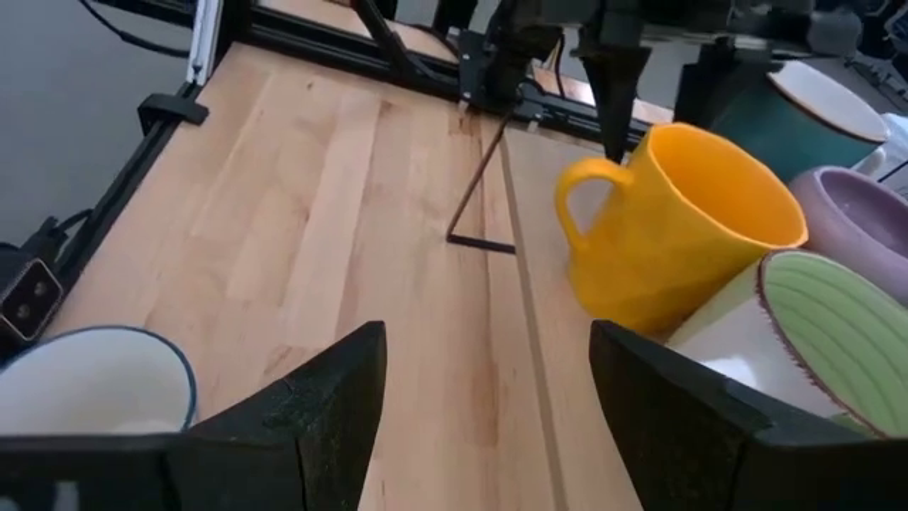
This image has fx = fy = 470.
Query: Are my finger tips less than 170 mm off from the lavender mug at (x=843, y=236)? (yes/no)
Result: No
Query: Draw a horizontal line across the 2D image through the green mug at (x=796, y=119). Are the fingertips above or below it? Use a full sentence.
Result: The fingertips appear below the green mug at (x=796, y=119) in the 2D image.
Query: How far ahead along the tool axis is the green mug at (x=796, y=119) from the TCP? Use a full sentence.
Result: The approach depth from the fingertips to the green mug at (x=796, y=119) is about 193 mm.
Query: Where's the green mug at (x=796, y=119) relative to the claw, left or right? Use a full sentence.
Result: With the gripper as reference, the green mug at (x=796, y=119) sits to the right.
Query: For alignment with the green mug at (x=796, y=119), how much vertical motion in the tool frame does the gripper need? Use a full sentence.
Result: In the tool frame, the up-or-down offset from the tool line to the green mug at (x=796, y=119) is 37 mm up.
